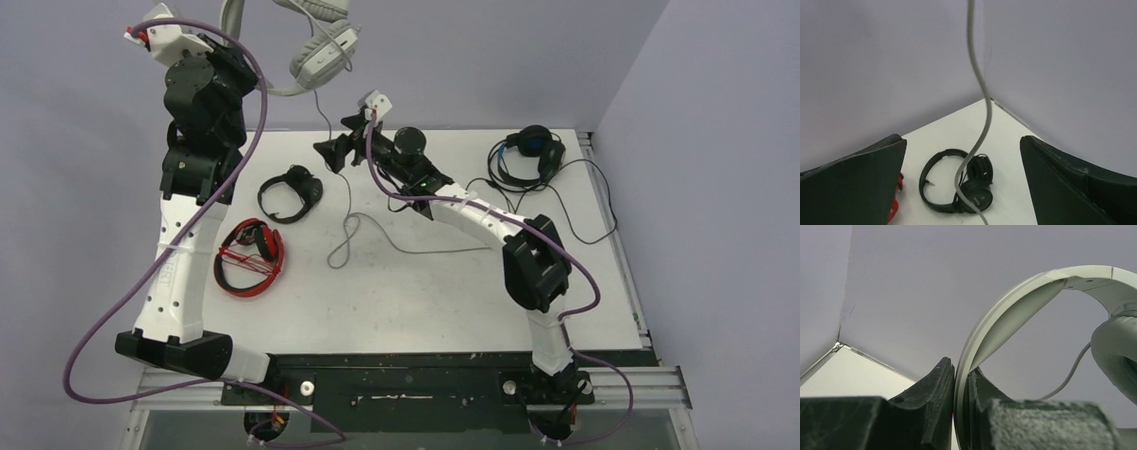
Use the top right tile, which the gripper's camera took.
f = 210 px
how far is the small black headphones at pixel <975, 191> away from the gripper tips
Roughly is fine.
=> 11 inches
